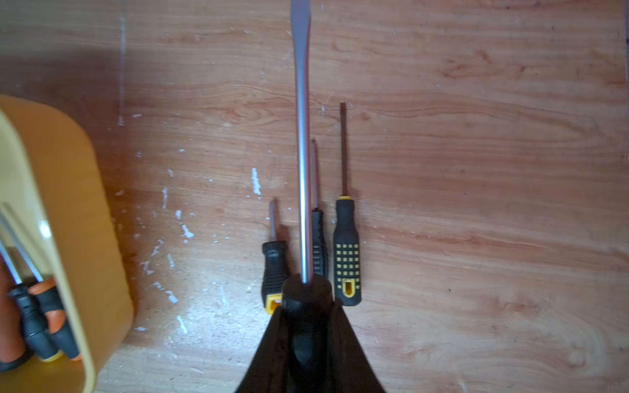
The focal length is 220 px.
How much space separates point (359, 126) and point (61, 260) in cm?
26.6

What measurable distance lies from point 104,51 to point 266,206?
265 millimetres

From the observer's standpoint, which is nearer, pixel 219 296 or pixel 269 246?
pixel 269 246

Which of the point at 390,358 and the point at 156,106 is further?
the point at 156,106

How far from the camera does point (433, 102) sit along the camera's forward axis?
0.776ft

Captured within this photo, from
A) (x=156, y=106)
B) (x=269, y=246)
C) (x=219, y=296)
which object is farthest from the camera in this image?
(x=156, y=106)

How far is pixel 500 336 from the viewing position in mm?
212

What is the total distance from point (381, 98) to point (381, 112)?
14 mm

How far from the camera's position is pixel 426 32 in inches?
9.60

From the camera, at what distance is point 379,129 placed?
0.24 metres

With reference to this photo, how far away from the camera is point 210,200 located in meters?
0.24

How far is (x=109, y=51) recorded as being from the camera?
0.26 meters

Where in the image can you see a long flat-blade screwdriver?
(302,136)

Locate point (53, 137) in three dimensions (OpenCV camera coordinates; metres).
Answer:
(-0.183, -0.037, 0.158)

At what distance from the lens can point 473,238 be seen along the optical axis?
222 mm

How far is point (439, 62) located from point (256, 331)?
330mm

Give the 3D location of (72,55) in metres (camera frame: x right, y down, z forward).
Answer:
(-0.285, -0.155, 0.266)

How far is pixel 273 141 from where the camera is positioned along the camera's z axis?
0.793 ft
